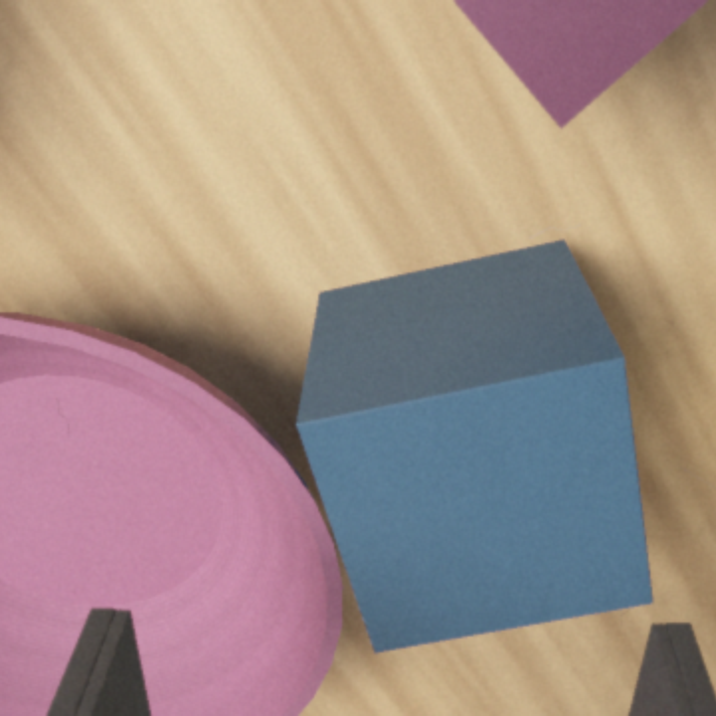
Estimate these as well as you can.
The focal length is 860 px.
Query: With 2 in more along my pointing direction, would I still be short of the cube located at (x=476, y=448)? Answer yes or no.
Result: No.
Query: Do we move right or left to line up with the cube located at (x=476, y=448)?
Result: right
Query: The gripper must shift which way to line up with the bowl located at (x=34, y=524), left or right?
Result: left
Query: Horizontal and vertical move so the jaws point at the spot at (x=237, y=116)? (in inches) Roughly is fine. Leave out the unit. Use signs: + is right and up.
Result: (-1, 2)
